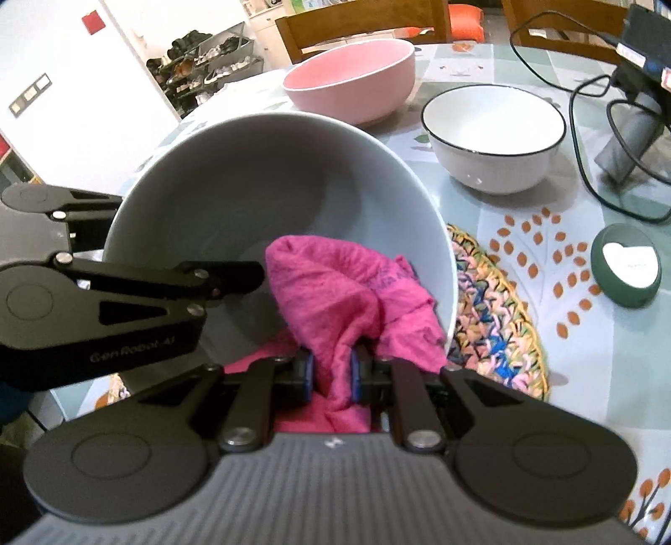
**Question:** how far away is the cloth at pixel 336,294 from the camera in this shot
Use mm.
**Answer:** 121

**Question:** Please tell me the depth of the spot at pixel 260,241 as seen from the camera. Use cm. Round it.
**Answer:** 18

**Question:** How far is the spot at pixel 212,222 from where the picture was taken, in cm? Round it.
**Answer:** 16

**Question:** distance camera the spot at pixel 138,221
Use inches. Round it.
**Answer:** 5

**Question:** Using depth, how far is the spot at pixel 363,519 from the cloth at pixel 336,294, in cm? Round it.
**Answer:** 9

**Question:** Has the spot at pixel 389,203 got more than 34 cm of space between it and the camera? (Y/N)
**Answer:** N

